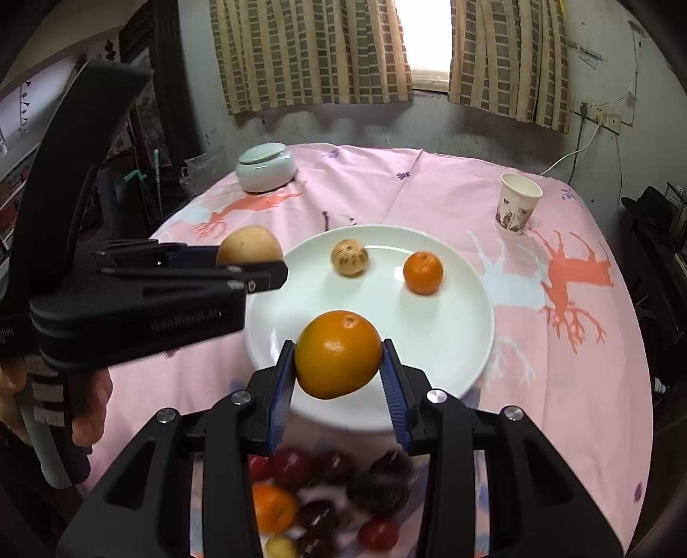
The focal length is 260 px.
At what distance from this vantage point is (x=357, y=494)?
0.463ft

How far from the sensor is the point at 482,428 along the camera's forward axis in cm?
6.1

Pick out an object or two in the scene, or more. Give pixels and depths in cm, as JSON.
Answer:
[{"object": "large orange", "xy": [338, 354], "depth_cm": 10.0}]

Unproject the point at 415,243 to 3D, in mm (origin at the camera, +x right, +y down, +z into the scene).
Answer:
(96, -47, 326)

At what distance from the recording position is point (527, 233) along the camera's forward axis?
347 mm

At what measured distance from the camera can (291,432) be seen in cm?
20.7

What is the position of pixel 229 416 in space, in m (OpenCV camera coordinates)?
(-0.031, 0.039, 0.063)

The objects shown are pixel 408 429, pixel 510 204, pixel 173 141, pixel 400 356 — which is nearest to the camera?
pixel 408 429

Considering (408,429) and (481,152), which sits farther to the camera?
(481,152)

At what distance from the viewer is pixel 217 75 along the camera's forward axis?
101.0 cm

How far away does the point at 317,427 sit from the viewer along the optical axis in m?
0.209

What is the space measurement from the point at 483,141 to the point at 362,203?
0.788 m

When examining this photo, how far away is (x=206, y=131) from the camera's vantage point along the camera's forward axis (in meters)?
1.313

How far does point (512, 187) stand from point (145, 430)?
0.469m

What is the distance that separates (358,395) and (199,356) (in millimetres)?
188

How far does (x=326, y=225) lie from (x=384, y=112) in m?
0.843

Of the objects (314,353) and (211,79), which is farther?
(211,79)

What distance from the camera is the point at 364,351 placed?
0.102 m
